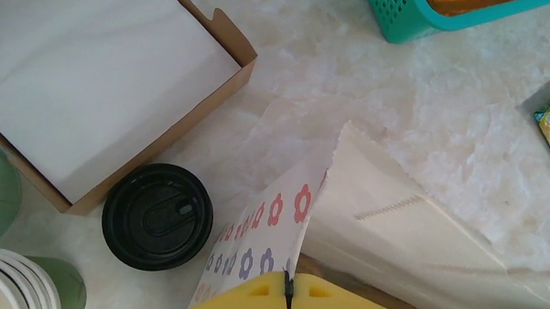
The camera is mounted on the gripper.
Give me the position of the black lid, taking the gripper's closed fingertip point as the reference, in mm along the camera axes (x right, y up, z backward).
(-113, -13, -218)
